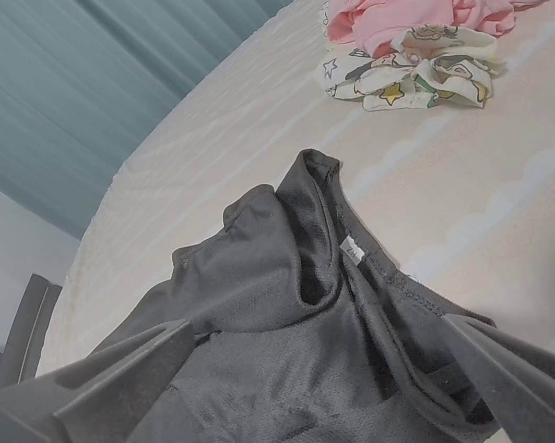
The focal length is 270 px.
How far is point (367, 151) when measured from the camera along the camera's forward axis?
201mm

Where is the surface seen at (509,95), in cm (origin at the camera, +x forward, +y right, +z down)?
(13.1, 15.6, -8.2)

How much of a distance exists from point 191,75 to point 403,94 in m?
1.515

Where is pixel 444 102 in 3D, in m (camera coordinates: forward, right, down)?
(0.168, 0.125, -0.088)

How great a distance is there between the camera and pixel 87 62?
122.1cm

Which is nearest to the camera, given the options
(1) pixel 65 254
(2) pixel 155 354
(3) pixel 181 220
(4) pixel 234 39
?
(2) pixel 155 354

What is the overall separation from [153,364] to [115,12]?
1709 millimetres

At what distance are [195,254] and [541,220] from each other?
0.257m

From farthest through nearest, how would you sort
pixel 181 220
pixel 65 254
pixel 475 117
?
pixel 65 254 → pixel 181 220 → pixel 475 117

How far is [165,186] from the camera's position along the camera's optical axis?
0.527 meters

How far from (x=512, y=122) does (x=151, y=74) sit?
168.1 cm

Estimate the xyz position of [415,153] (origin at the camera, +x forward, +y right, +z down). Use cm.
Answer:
(16.8, 9.5, -4.6)

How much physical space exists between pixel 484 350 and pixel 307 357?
0.094 m

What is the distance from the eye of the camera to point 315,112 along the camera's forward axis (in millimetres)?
286

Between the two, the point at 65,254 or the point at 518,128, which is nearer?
the point at 518,128

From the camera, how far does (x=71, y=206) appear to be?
74.78 inches

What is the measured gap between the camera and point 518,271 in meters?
0.096

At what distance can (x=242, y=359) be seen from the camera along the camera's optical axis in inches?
6.49

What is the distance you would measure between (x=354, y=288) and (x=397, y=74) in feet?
0.548

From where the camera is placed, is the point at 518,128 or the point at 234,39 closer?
the point at 518,128

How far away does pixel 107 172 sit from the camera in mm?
1747

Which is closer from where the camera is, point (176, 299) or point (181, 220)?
point (176, 299)

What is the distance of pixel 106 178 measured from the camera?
178.2 cm
